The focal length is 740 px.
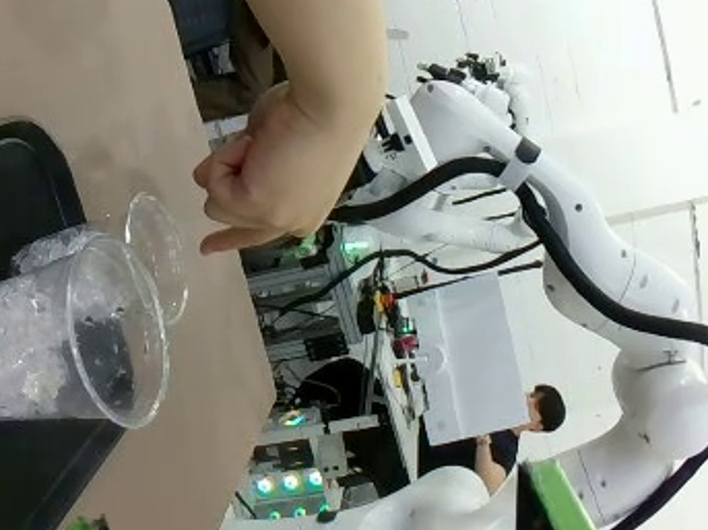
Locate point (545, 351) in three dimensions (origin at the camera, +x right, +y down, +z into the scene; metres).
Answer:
(1.149, 0.507, 4.319)

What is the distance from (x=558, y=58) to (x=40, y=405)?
4.016 metres

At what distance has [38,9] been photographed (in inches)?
22.79

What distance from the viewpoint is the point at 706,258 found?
167.98 inches

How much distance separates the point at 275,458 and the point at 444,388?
2.769ft

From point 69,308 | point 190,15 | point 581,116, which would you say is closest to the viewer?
point 69,308

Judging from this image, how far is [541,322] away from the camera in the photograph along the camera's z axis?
4.247m

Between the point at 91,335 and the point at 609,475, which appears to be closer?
the point at 91,335

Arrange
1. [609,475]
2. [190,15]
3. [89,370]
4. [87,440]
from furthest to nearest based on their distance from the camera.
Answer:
[190,15] → [609,475] → [87,440] → [89,370]

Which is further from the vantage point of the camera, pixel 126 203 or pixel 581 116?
pixel 581 116

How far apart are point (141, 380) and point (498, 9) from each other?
3898 millimetres

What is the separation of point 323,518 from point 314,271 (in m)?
1.772

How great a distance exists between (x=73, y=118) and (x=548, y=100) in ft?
12.268

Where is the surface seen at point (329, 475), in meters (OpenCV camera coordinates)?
(-0.098, 0.876, 3.011)

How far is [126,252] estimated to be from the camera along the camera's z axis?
0.353m

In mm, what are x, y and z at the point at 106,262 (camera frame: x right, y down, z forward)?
(-119, -2, 345)

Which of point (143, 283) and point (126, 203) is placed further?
point (126, 203)

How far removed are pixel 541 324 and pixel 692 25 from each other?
1.942 m

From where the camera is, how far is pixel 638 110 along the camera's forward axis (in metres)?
3.978

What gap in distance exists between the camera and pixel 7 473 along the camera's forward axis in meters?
0.442

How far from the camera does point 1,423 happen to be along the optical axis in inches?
17.54

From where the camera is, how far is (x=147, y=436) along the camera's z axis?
0.654 m

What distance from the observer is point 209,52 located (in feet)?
8.549
